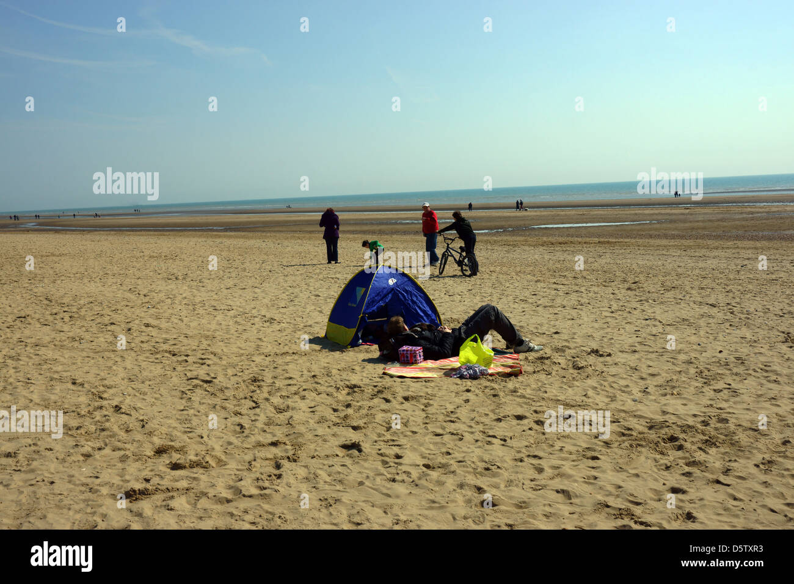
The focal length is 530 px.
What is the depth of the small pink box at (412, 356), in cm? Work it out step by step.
Edges: (398, 355), (423, 355)
Real span: about 34.4 cm
Span in the image = 423 - 398 = 25 px
Distance = focal length * real span / span in the image = 530 * 34.4 / 25 = 729.3 cm
